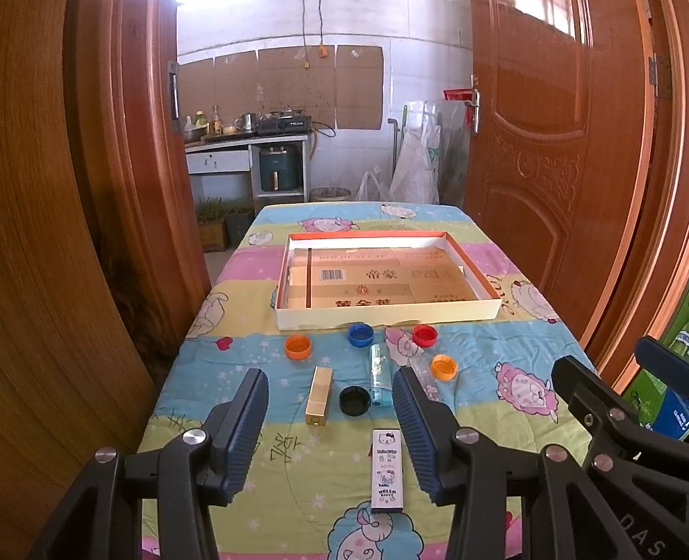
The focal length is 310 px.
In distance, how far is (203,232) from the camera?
1939mm

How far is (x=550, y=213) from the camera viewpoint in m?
0.719

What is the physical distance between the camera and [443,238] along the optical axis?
22.73 inches

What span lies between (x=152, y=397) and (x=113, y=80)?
1.155ft

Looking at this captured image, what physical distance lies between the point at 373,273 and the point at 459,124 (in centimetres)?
185.2

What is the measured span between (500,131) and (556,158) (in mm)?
321

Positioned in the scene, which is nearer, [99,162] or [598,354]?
[99,162]

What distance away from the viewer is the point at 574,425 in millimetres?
244

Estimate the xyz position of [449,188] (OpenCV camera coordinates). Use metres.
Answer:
(0.643, -0.564, 1.789)

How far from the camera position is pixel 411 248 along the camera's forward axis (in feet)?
1.901

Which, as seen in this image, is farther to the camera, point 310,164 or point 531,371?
point 310,164

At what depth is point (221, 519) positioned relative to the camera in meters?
0.180

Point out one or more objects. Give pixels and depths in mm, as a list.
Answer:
- Hello Kitty box (387, 470): 221 mm
- gold block (320, 395): 281 mm
- kitchen counter (243, 142): 1631 mm
- teal tube (378, 381): 303 mm

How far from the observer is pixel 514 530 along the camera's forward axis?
0.166m

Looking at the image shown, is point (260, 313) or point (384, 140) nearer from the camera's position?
point (260, 313)

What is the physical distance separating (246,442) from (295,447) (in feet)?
0.636

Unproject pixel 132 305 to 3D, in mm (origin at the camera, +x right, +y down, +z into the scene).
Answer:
(-232, 25, 287)

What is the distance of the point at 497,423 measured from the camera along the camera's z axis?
0.858 ft
